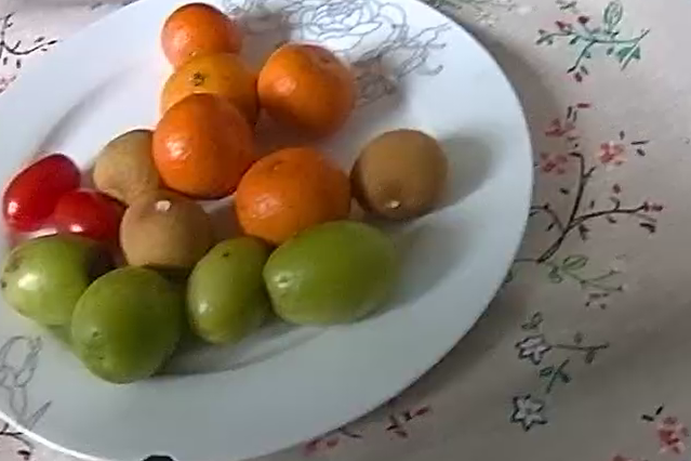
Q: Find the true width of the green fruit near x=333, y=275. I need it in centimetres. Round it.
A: roughly 4 cm
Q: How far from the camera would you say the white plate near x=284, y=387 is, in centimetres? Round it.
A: roughly 21 cm
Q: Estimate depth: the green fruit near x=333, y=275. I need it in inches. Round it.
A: roughly 8 in
